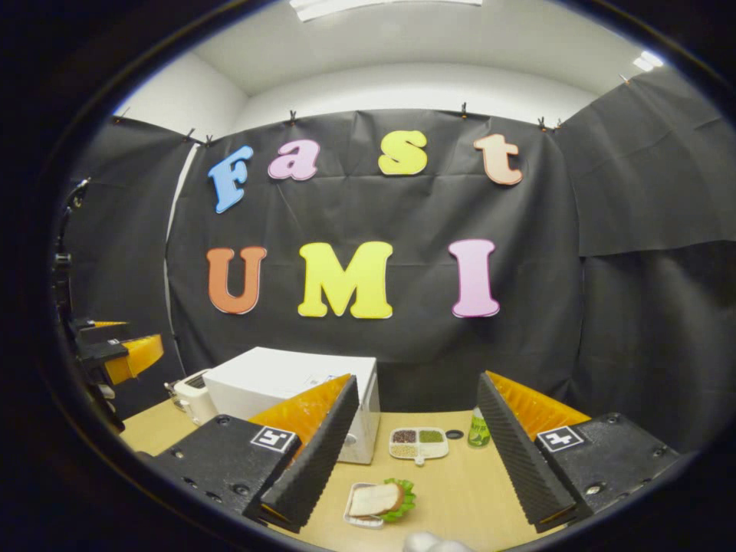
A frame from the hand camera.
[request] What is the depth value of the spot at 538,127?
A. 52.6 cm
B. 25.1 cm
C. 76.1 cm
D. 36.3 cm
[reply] C
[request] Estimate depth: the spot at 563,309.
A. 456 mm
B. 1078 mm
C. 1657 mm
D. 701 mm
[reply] D
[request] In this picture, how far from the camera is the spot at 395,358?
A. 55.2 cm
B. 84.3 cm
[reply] B
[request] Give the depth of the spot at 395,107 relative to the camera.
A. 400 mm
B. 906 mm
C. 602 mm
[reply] B
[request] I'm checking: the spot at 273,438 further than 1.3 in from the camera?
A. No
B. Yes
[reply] B
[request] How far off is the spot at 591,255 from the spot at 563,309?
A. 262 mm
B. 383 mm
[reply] A
